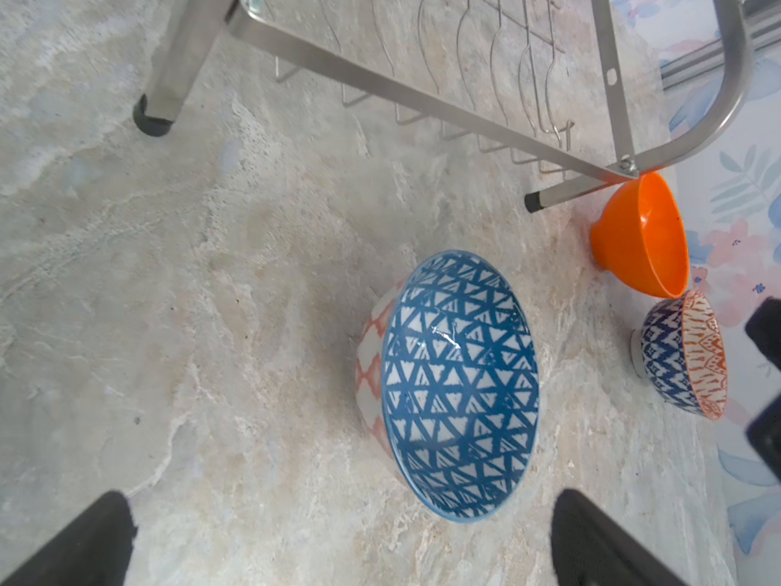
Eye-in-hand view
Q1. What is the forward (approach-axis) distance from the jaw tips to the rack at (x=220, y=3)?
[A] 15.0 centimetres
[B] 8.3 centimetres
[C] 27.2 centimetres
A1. B

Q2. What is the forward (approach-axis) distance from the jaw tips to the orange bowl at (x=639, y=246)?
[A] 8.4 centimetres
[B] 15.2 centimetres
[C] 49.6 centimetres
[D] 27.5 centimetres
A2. D

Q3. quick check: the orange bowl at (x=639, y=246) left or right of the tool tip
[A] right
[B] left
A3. A

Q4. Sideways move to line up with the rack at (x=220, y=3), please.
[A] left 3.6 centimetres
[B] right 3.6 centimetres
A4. A

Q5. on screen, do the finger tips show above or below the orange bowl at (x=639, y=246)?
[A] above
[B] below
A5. B

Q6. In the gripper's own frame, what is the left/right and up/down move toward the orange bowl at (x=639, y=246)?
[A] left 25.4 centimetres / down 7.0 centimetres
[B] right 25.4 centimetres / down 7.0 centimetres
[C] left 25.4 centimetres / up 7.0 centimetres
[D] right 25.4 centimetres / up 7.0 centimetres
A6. B

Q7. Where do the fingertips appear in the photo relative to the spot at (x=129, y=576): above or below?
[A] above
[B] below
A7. A

